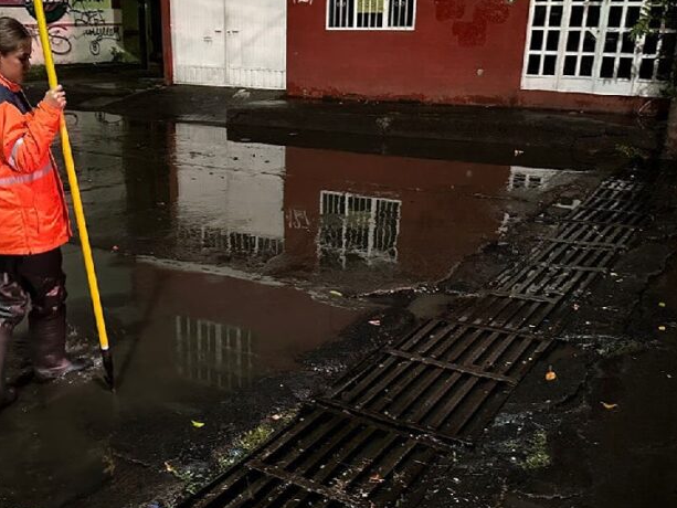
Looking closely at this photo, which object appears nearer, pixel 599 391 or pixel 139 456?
pixel 139 456

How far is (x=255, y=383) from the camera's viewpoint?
4210mm

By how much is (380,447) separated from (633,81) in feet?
32.1

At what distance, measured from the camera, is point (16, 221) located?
3588 millimetres

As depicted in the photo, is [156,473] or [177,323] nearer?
[156,473]

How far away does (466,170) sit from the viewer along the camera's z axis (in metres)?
9.52

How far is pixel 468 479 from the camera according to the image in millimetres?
3421

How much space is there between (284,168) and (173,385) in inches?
225

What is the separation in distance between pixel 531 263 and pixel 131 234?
341 cm

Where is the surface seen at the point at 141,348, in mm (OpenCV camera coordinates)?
(-1196, 574, 4601)

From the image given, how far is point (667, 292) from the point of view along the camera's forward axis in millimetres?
5676

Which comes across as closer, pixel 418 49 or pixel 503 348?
pixel 503 348

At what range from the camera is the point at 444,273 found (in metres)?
5.99

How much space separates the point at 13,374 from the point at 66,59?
15.8 meters

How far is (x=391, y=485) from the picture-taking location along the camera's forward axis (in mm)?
3350

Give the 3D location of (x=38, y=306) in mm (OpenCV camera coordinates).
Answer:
(-1592, 275, 3968)

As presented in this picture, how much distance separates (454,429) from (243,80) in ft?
39.7

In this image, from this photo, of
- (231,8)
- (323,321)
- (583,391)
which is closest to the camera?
(583,391)

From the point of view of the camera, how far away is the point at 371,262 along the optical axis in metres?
6.19

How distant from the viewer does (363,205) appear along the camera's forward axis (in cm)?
789

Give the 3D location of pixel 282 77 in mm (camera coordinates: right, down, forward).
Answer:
(-1057, -3228, 14481)

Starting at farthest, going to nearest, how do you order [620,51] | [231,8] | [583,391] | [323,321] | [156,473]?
1. [231,8]
2. [620,51]
3. [323,321]
4. [583,391]
5. [156,473]

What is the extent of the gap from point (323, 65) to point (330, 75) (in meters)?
0.22
